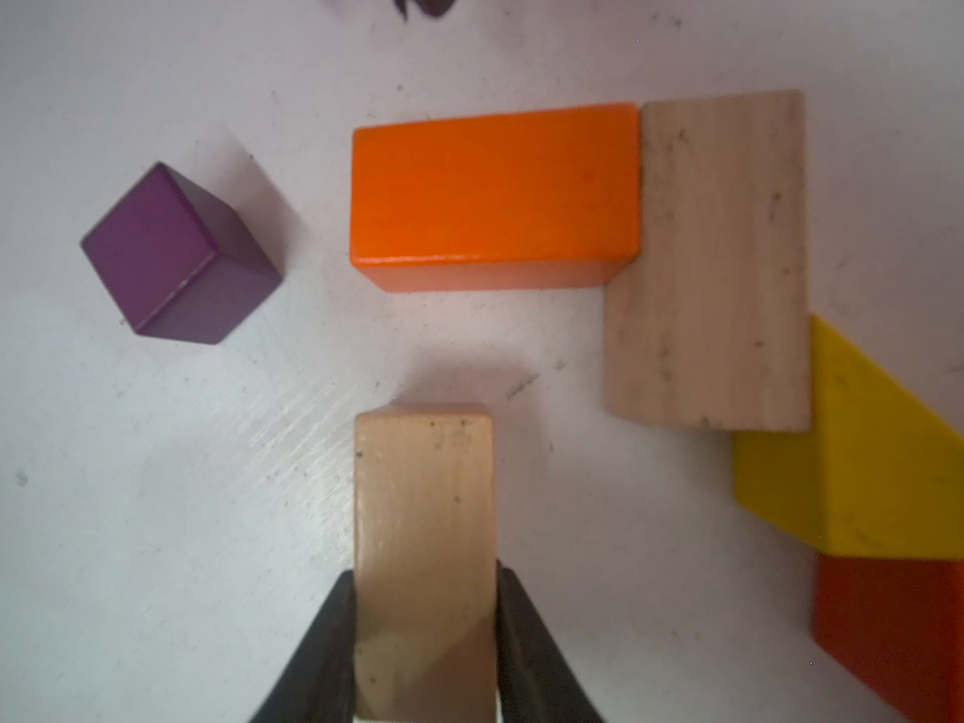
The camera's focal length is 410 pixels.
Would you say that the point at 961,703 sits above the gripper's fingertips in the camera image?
Nope

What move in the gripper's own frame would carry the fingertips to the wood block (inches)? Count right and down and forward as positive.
[-0.1, -1.3, +0.0]

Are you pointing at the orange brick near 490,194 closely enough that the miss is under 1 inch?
Nope

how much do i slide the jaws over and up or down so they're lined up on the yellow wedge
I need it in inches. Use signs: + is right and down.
[+3.1, -1.6]

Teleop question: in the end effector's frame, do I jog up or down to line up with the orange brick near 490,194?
up

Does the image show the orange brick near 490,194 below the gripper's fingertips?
Nope

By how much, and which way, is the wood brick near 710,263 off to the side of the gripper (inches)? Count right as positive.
+2.1

